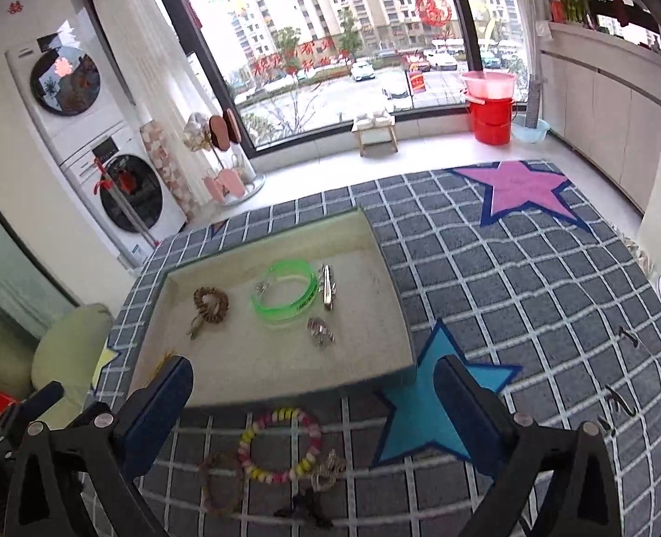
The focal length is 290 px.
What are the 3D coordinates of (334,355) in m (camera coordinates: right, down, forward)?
(0.004, 0.077, 0.246)

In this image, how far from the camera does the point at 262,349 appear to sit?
10.56 inches

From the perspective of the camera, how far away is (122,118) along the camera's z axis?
1.219m

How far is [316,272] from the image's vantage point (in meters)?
0.325

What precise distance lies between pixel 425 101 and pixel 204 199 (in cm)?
174.4

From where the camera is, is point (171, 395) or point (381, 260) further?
point (381, 260)

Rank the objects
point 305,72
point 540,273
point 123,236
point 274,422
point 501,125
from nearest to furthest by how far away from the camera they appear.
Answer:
point 274,422 < point 540,273 < point 123,236 < point 501,125 < point 305,72

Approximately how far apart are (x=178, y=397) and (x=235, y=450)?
0.161m

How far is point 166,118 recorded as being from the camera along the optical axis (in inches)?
58.75

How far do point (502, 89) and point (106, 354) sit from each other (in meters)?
2.059

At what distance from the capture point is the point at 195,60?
1.406 meters

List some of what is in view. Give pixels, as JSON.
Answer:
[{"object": "yellow hair tie", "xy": [162, 360]}]

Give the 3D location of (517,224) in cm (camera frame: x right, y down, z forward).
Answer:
(22.7, -5.4, 29.1)

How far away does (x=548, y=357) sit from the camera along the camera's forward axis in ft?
0.592

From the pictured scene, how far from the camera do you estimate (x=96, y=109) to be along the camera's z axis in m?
1.009

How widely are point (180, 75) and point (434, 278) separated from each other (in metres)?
2.024

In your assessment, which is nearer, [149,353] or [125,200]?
[149,353]

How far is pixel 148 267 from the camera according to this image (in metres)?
0.458
